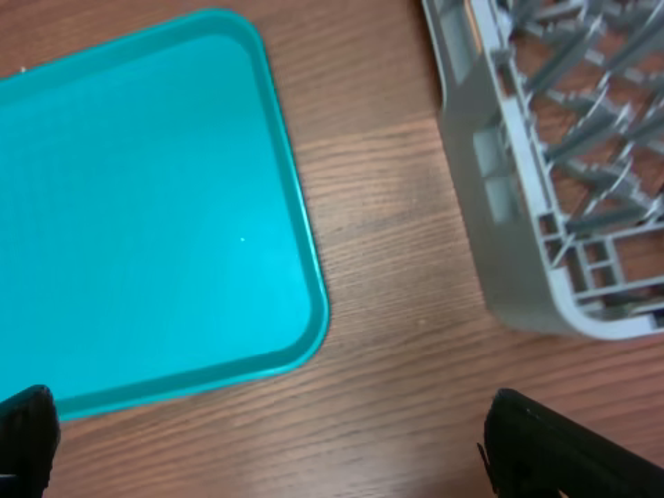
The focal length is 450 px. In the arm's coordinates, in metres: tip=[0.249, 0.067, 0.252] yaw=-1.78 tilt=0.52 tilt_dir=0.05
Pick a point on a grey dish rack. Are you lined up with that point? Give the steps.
Grey dish rack: at (580, 76)
Spot straight below the gripper: (319, 318)
Gap right in the image ≈ 0.191 m
Gap up in the image ≈ 0.179 m
Image right, in the arm's axes = (cos(yaw), sin(yaw)) = (cos(-1.78), sin(-1.78)) = (-0.208, -0.978)
Image up, in the arm's axes = (-sin(yaw), cos(yaw)) = (0.978, -0.208)
Move = gap right × image right + gap up × image up = 0.191 × (-0.208, -0.978) + 0.179 × (0.978, -0.208) = (0.135, -0.224) m
Goal = tip + move = (0.249, 0.067) + (0.135, -0.224) = (0.384, -0.157) m
Length of the move = √(0.135² + (-0.224)²) = 0.262 m
Lined up (within 0.02 m)? 0.262 ≥ 0.02, so no
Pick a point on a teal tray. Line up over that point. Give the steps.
Teal tray: at (87, 263)
Spot straight below the gripper: (319, 318)
Gap right in the image ≈ -0.200 m
Gap up in the image ≈ 0.040 m
Image right, in the arm's axes = (cos(yaw), sin(yaw)) = (cos(-1.78), sin(-1.78)) = (-0.208, -0.978)
Image up, in the arm's axes = (-sin(yaw), cos(yaw)) = (0.978, -0.208)
Move = gap right × image right + gap up × image up = -0.200 × (-0.208, -0.978) + 0.040 × (0.978, -0.208) = (0.081, 0.187) m
Goal = tip + move = (0.249, 0.067) + (0.081, 0.187) = (0.330, 0.254) m
Length of the move = √(0.081² + 0.187²) = 0.204 m
Lined up before moving (within 0.02 m)? 0.204 ≥ 0.02, so no
